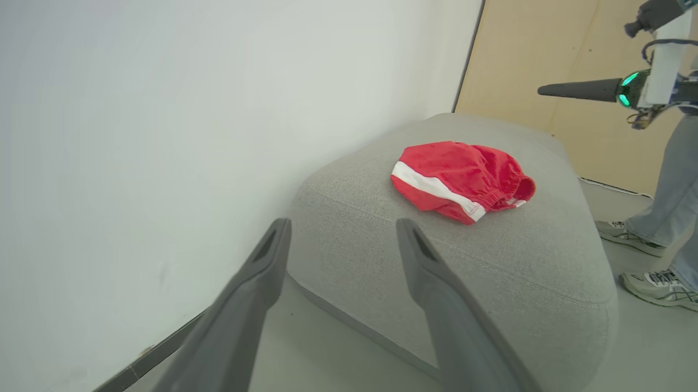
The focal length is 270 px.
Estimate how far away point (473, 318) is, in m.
0.065
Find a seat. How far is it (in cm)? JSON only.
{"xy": [491, 262], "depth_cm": 36.4}
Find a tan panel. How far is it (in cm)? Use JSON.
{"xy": [545, 43], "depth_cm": 130.7}
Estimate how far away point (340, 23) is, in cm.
58.0
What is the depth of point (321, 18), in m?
0.531
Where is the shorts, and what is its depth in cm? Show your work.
Position in the image: (464, 179)
Opposite edges: (398, 160), (527, 201)
Apparent span = sqrt((527 - 398)**2 + (201 - 160)**2) = 135 px
Physical span ~ 22.2 cm
Depth = focal length * physical span / apparent span = 270 * 22.2 / 135 = 44.4 cm
